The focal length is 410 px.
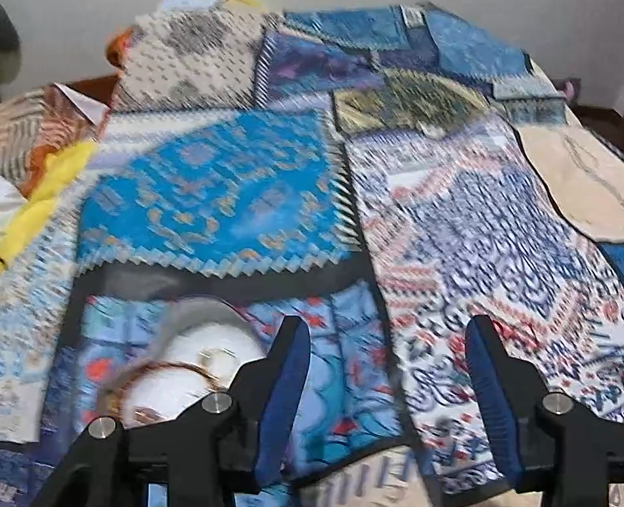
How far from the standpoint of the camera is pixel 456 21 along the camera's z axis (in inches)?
27.97

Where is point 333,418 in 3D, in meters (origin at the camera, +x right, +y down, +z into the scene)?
(0.008, 0.085, 0.196)

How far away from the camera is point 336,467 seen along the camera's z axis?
0.165 metres

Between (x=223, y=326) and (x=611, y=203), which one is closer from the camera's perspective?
(x=223, y=326)

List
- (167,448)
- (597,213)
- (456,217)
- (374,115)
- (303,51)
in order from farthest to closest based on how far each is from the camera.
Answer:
(303,51)
(374,115)
(597,213)
(456,217)
(167,448)

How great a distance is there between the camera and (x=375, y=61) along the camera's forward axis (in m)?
0.657

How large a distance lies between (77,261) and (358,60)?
0.575m

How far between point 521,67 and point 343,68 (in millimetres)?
357

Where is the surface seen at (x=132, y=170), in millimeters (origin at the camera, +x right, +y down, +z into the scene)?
(-155, -66, 315)

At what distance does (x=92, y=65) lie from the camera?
4.261ft

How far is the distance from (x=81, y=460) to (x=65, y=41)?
1.689 m

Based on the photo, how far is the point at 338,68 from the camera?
641mm

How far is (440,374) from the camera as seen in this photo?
0.182 meters

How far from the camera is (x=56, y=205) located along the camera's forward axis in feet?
1.272

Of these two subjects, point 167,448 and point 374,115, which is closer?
point 167,448

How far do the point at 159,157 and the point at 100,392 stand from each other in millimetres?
214

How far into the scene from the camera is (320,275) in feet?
0.898

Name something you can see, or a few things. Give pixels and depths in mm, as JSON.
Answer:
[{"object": "round white jewelry case", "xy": [190, 367], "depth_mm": 202}]
